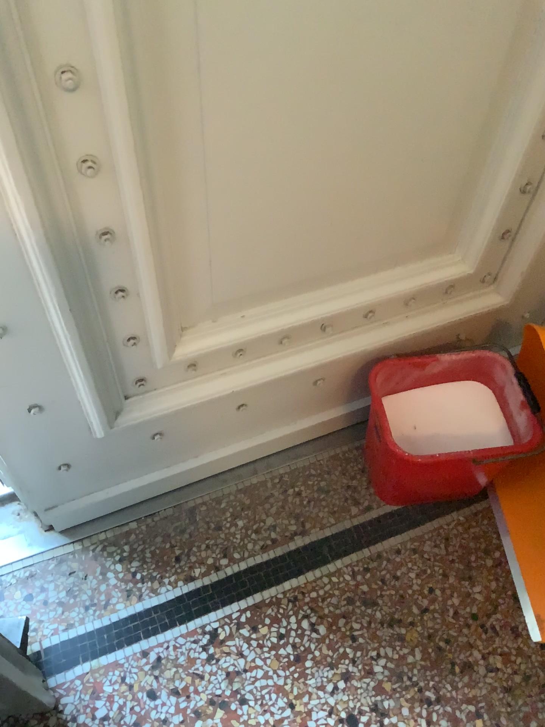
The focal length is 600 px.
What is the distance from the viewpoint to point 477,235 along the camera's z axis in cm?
108

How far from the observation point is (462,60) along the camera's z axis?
80 cm

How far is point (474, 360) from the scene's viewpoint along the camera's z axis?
1.27m

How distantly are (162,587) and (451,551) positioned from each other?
60cm

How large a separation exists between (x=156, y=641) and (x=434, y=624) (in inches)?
20.9

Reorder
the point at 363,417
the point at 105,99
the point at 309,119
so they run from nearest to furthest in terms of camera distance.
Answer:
1. the point at 105,99
2. the point at 309,119
3. the point at 363,417

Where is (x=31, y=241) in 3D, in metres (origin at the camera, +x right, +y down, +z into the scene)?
(-0.28, -0.14, 0.71)

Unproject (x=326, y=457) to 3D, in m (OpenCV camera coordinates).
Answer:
(0.13, 0.23, 1.38)

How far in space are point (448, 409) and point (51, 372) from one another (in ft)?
2.65

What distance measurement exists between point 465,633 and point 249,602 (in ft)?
1.37

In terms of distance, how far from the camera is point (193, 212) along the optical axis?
2.69ft

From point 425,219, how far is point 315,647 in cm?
81

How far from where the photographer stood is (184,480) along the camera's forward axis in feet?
4.28

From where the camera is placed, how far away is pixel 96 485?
121cm

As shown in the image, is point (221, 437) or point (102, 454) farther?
point (221, 437)

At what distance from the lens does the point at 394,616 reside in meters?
1.17

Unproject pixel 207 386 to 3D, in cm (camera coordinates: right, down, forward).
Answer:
(-12, 5, 108)

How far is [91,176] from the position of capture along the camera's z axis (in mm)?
708

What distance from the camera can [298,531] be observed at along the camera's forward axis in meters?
1.27

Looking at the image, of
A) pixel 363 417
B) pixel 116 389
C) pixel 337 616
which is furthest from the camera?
pixel 363 417

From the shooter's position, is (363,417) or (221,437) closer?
(221,437)

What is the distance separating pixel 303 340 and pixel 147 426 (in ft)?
1.09

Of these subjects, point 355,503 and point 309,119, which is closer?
point 309,119
